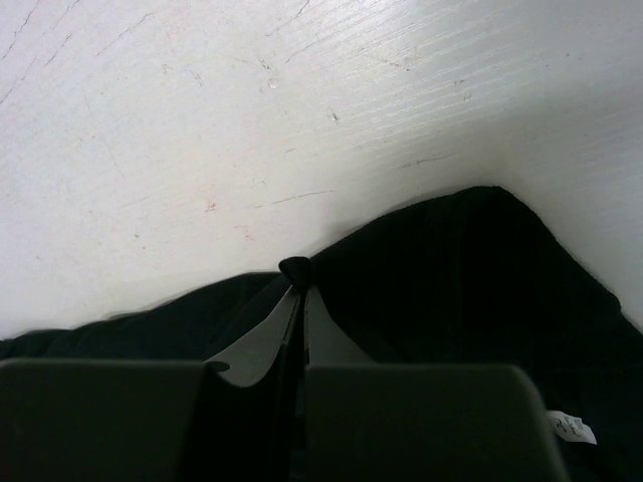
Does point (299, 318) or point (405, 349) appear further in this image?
point (405, 349)

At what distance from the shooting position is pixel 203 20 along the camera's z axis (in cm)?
12.7

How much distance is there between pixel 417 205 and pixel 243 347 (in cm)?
8.1

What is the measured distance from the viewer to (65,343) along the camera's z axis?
32.6 centimetres

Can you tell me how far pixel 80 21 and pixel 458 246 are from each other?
15.9 centimetres

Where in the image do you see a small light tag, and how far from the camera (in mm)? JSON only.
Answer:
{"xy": [571, 426], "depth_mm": 180}

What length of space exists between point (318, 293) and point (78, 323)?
0.945 feet

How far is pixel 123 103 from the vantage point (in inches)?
6.33

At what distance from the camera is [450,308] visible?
0.473ft

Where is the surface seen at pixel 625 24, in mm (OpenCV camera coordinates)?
(72, -53, 92)

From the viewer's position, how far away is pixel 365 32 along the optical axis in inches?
4.44

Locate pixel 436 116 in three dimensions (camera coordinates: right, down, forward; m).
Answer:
(0.035, -0.040, 0.121)

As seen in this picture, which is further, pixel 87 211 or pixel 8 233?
pixel 8 233

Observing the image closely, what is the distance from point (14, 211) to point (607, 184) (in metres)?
0.309

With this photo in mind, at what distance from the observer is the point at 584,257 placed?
0.437 ft

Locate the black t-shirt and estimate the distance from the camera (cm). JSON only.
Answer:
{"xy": [461, 271], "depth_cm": 14.0}

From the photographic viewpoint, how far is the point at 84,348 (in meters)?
0.307

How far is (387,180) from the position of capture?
5.55 inches

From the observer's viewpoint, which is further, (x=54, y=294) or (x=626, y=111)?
(x=54, y=294)
